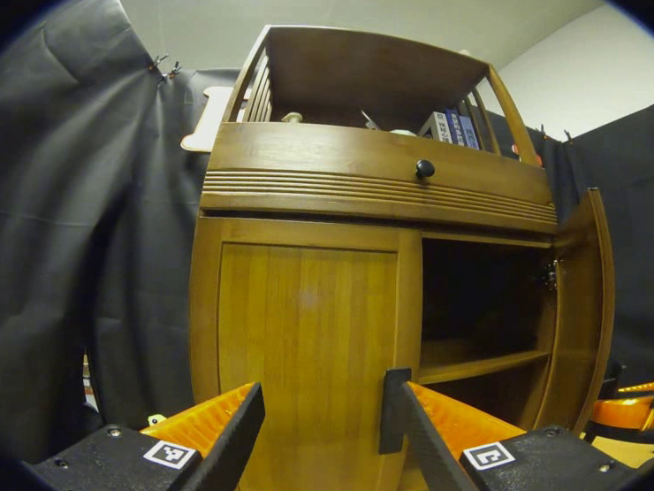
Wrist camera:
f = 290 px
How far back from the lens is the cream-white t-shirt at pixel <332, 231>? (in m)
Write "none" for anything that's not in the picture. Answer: none
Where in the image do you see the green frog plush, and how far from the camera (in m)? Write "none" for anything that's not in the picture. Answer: none
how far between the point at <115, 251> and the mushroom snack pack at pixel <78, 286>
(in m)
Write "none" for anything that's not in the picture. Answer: none
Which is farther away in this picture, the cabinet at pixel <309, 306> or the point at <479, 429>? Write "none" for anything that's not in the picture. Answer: That's the cabinet at pixel <309, 306>.
